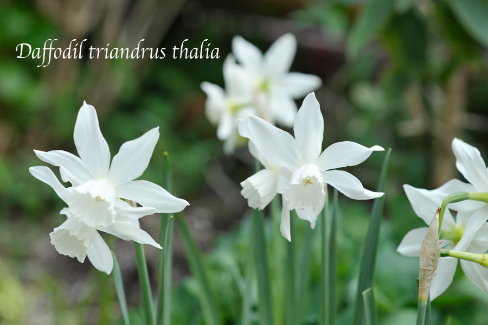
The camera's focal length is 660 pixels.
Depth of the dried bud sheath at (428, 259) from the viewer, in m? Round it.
0.25 m or so.

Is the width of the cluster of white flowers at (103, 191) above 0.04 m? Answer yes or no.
Yes.

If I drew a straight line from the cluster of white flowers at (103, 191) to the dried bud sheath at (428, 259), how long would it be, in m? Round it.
Around 0.13 m.

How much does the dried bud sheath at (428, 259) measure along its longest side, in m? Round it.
Maybe 0.04 m.

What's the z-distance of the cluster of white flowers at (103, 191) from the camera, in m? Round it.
About 0.27 m from the camera.

